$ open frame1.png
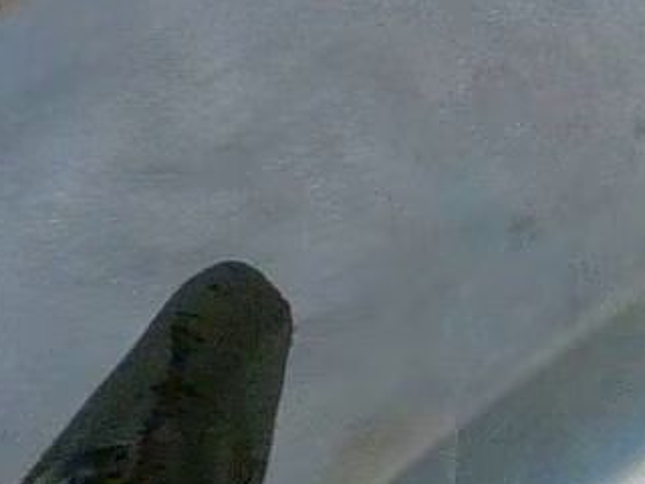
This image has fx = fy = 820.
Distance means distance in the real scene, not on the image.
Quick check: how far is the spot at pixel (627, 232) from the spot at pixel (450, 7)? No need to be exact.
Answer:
It comes to 89 mm.
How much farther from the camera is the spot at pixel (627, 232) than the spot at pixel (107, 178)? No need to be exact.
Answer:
About 42 mm further away.
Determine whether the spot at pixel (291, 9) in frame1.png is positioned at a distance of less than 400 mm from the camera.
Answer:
Yes.
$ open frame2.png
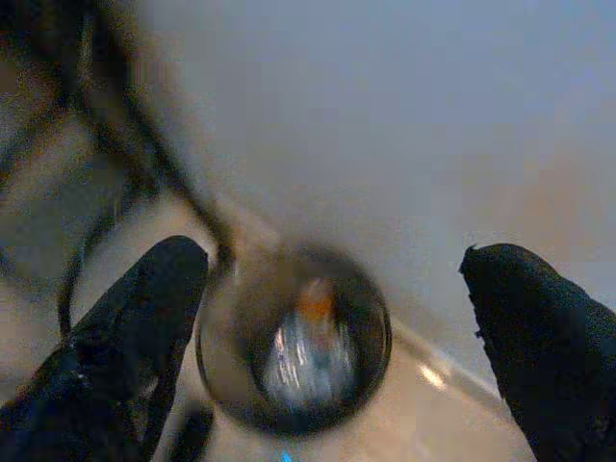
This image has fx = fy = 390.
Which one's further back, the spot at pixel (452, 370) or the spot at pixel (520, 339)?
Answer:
It would be the spot at pixel (452, 370).
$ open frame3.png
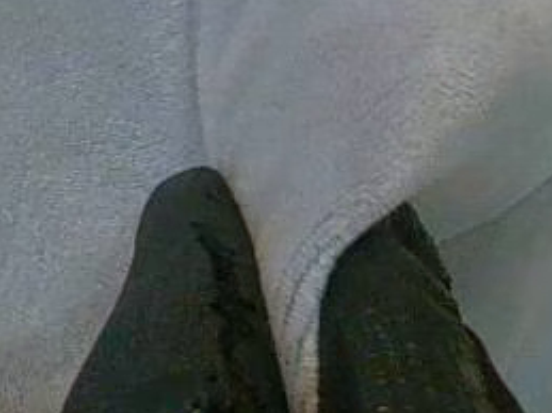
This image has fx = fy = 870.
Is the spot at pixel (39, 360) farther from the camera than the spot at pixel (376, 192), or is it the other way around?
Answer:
Probably the spot at pixel (39, 360).
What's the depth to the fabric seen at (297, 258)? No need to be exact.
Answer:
I'd estimate 74 mm.
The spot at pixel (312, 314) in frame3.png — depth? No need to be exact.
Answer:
Looks like 72 mm.
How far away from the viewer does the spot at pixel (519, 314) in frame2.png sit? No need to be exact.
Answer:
80 mm from the camera.
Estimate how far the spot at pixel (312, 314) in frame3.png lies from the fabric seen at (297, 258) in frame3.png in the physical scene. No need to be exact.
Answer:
About 5 mm apart.
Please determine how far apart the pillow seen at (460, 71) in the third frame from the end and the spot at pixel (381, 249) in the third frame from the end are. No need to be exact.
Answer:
Looks like 53 mm.
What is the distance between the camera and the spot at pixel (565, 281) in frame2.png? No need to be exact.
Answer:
Maybe 77 mm.
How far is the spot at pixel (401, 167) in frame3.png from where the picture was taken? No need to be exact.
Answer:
Its depth is about 79 mm.
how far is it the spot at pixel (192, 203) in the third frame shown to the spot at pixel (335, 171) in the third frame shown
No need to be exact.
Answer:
Roughly 13 mm.
